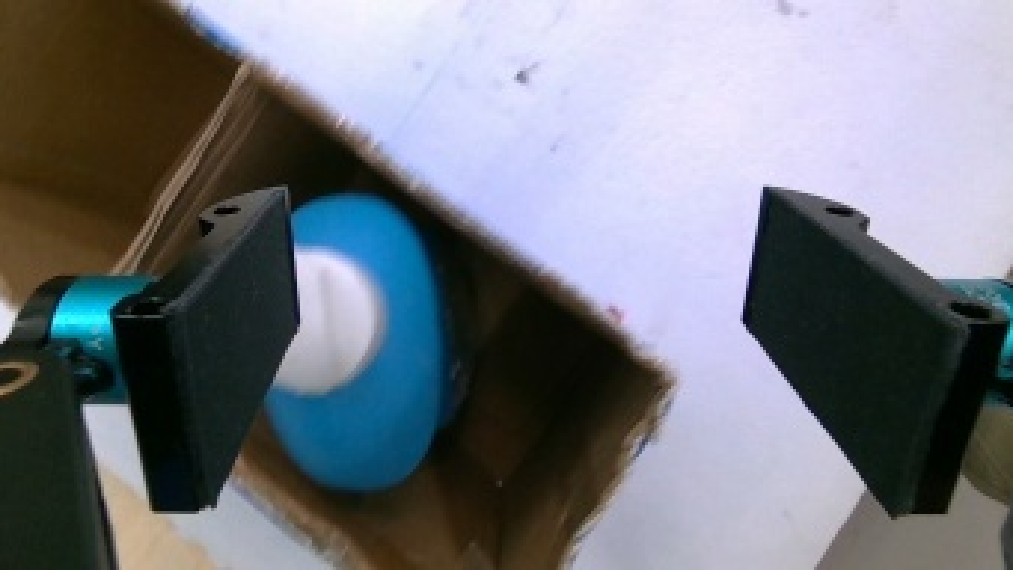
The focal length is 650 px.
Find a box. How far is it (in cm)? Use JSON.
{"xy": [60, 123], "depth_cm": 27.0}
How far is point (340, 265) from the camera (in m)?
0.154
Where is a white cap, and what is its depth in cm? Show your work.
Pixel: (337, 342)
Edges: (323, 393), (345, 259)
Apparent span = sqrt((345 - 323)^2 + (393 - 259)^2) = 136 px
Real span: about 3.3 cm
Distance = focal length * real span / apparent span = 650 * 3.3 / 136 = 15.8 cm
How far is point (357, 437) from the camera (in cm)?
17.1
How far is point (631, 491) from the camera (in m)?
0.320
